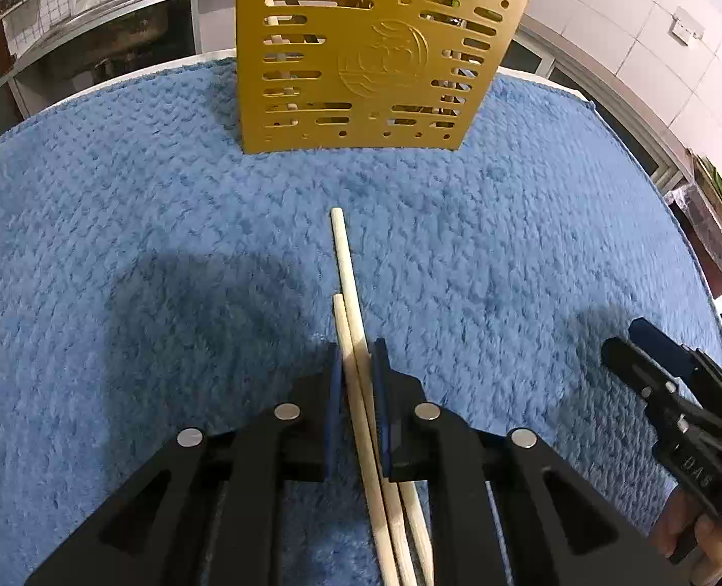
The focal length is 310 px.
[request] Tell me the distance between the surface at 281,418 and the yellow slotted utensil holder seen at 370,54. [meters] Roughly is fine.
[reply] 0.16 meters
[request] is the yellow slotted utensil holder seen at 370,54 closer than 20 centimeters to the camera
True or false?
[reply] True
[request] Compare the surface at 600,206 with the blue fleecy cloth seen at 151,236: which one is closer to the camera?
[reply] The blue fleecy cloth seen at 151,236
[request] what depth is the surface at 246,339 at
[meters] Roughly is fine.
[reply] 0.12 meters
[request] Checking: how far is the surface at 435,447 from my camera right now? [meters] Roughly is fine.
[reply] 0.07 meters
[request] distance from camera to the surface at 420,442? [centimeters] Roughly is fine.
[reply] 7 centimeters
